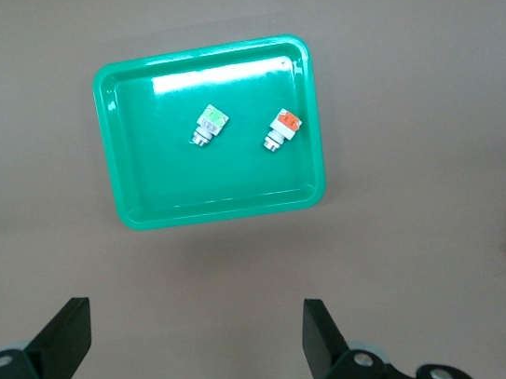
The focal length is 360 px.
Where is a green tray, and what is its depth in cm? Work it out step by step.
Position in the image: (169, 181)
Endpoints: (104, 149), (317, 118)
Apparent size = √((317 - 104)² + (149 - 118)²) = 215 px
Actual size ≈ 33.4 cm
Distance = focal length · actual size / apparent size = 360 · 33.4 / 215 = 55.9 cm
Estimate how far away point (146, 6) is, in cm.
55.8
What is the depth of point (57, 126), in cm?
59.7
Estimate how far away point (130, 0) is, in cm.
55.8
